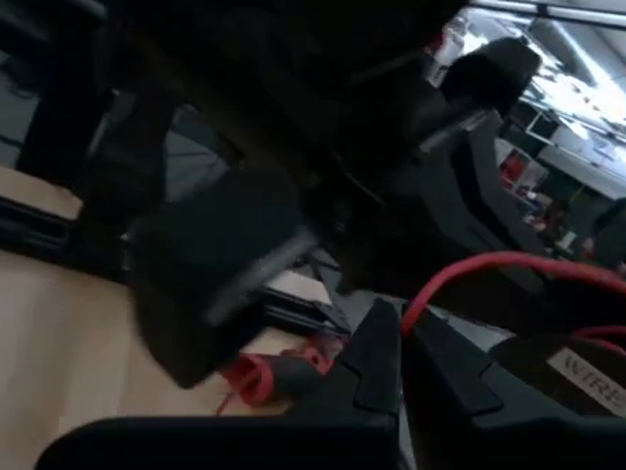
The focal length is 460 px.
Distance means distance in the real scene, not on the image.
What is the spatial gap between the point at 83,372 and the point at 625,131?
5.30 m

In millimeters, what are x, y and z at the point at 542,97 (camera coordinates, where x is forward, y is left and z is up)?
(4699, -2462, 1473)

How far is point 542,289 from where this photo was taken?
0.453 ft

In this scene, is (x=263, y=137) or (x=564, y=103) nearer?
(x=263, y=137)

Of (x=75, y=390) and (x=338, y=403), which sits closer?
(x=338, y=403)

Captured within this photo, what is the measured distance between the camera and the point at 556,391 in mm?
111

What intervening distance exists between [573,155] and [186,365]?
17.471 feet

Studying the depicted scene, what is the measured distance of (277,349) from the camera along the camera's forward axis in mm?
607

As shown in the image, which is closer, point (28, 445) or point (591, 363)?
point (591, 363)

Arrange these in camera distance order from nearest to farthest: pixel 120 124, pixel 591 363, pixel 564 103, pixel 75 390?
1. pixel 591 363
2. pixel 75 390
3. pixel 120 124
4. pixel 564 103

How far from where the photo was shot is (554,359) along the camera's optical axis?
116mm

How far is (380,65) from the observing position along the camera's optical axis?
0.462 ft

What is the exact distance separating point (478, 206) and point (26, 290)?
47.7 cm

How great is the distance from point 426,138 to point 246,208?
0.07 metres

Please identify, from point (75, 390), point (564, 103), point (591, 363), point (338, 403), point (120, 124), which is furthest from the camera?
point (564, 103)

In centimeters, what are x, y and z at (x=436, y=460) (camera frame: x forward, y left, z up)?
(7.0, -2.0, -3.6)

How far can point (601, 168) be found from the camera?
4.46 metres

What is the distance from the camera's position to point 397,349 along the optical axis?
7.6 centimetres

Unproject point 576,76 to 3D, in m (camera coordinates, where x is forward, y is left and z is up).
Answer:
(4.514, -2.734, 1.648)

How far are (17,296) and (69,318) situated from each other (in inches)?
1.99

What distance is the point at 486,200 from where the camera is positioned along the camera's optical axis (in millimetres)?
150

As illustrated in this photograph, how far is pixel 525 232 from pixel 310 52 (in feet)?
0.31

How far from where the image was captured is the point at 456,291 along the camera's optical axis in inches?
5.83
